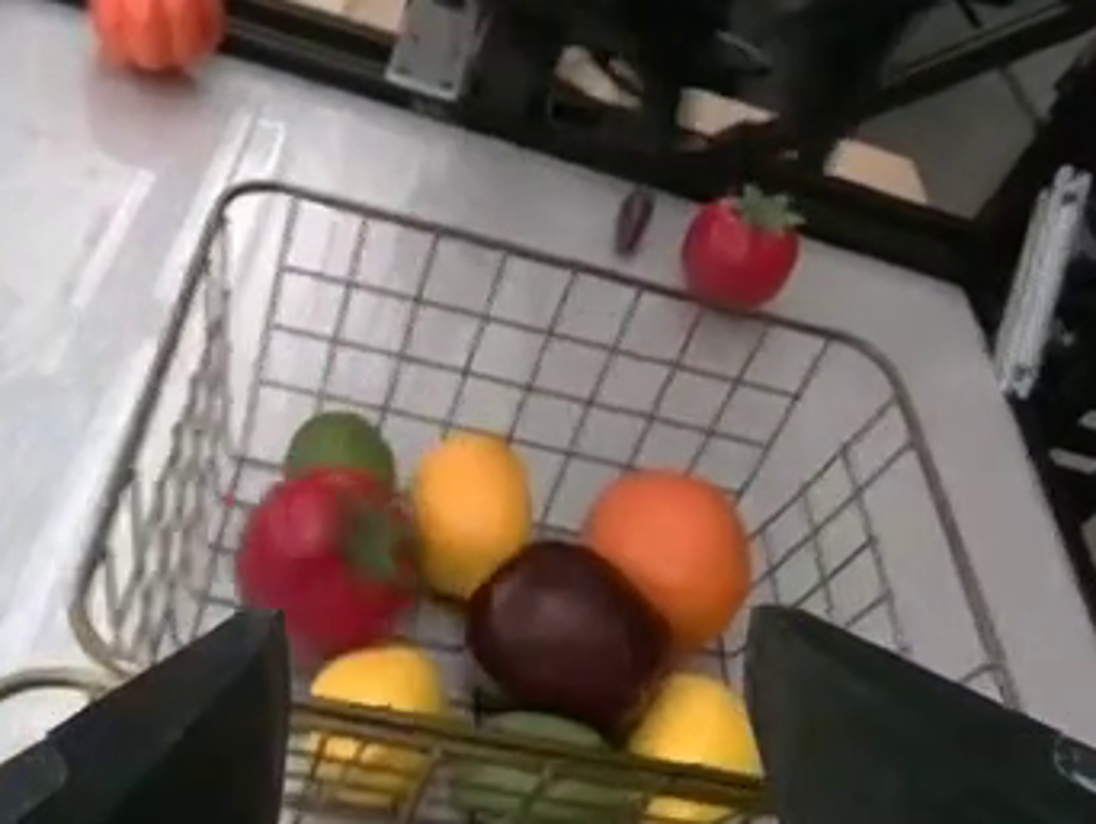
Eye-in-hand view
**If a card slides sideways across the lens and the orange tomato at (158, 11) is still visible after the dark plum is hidden, which side did the card come from, left or right?**
right

**Turn the image upside down: which of the dark plum or the orange tomato at (158, 11) would now appear higher?**
the dark plum

**Sweeping your eyes across this photo in one direction, from which side, left or right, should you start so that the orange tomato at (158, 11) is seen before the dark plum?**
left

**Pushing a blind up over this picture from the bottom, which disappears first: the dark plum or the orange tomato at (158, 11)?**
the dark plum

**Does the dark plum fail to be farther from the camera than the orange tomato at (158, 11)?**
yes

**Which statement about distance from the camera is false: the orange tomato at (158, 11) is nearer or the dark plum is nearer?**
the orange tomato is nearer

